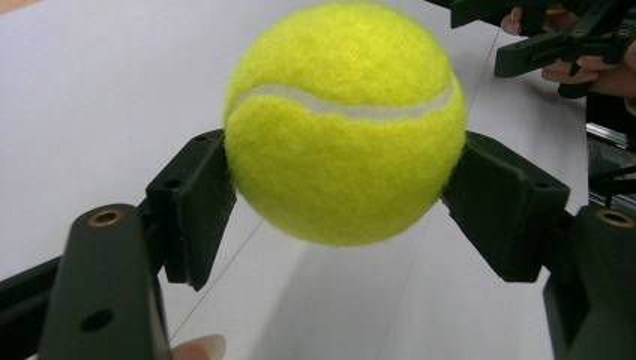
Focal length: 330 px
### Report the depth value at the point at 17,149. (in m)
about 0.200 m

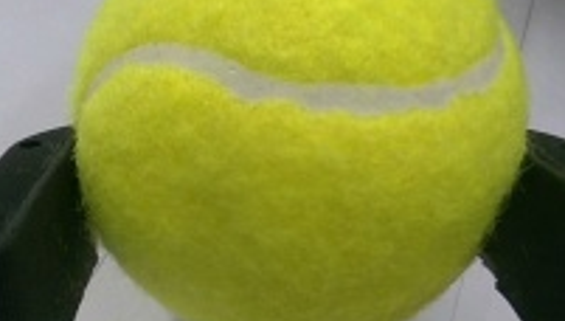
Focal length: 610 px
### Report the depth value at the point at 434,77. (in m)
about 0.060 m

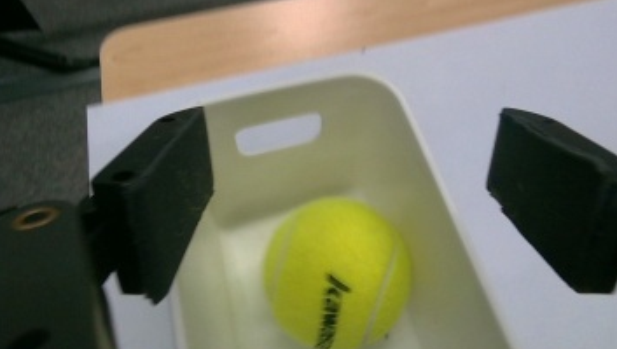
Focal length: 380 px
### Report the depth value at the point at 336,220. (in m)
about 0.157 m

